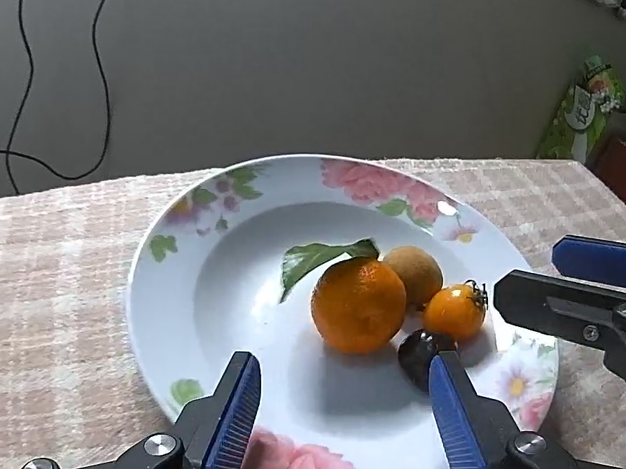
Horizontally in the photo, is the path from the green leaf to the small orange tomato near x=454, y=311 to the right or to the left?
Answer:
right
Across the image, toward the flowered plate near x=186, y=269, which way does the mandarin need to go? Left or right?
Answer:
left
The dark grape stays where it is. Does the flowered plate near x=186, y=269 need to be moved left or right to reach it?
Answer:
right
